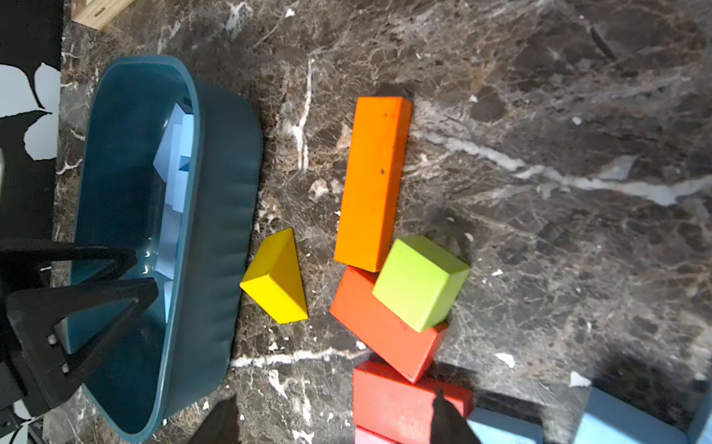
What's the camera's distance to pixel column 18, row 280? approximately 24.0 cm
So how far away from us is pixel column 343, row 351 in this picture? approximately 23.8 cm
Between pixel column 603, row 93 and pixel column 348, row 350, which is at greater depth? pixel column 348, row 350
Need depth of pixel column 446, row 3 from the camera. approximately 19.8 cm
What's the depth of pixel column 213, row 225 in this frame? approximately 23.8 cm
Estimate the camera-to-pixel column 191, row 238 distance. approximately 22.4 cm
